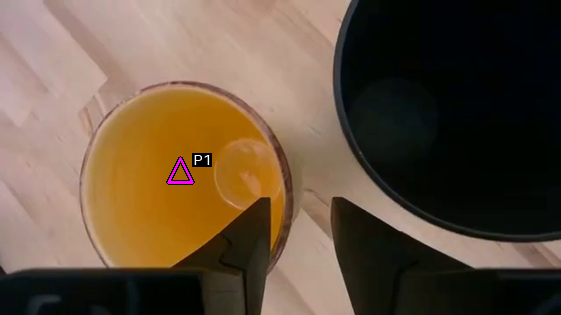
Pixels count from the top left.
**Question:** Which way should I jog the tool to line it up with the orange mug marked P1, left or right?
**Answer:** Left, that's it.

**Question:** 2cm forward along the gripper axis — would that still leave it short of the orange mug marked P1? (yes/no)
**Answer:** yes

